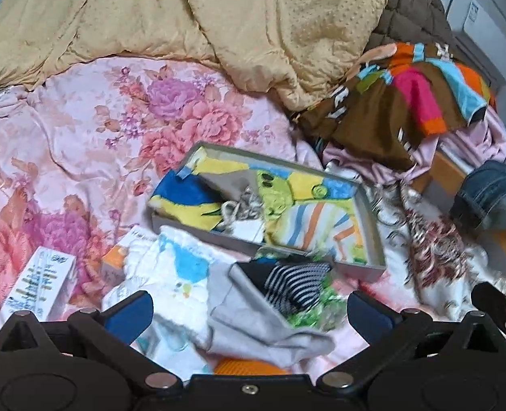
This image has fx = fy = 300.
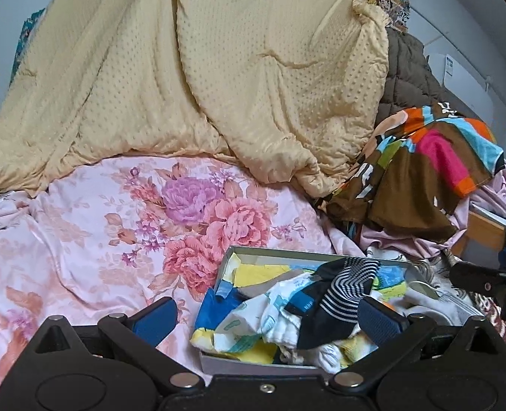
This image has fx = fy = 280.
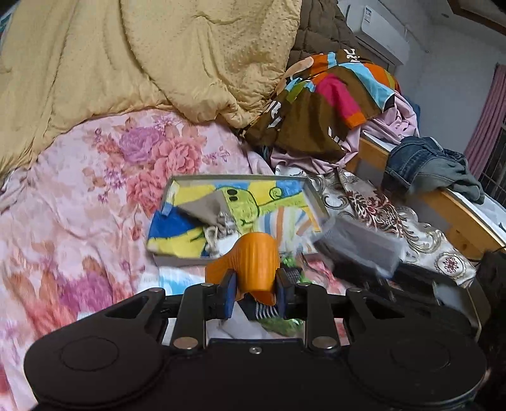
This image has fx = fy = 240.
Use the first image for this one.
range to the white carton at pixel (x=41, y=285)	24.2 cm
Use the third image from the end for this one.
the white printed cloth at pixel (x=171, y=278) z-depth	27.8 cm
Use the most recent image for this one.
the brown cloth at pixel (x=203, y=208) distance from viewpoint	47.7 cm
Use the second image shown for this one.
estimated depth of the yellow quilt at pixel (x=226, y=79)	79.6 cm
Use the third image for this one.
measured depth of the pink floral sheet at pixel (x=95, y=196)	45.9 cm
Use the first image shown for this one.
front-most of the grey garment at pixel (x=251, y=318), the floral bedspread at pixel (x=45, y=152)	the grey garment
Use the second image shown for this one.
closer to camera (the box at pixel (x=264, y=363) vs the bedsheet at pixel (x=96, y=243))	the box
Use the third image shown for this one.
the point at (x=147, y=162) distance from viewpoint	56.3 cm
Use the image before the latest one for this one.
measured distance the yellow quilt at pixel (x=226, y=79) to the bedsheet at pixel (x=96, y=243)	61.6 cm
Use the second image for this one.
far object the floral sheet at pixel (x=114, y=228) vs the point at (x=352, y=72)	the point at (x=352, y=72)
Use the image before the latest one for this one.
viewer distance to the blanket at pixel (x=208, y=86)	73.7 cm
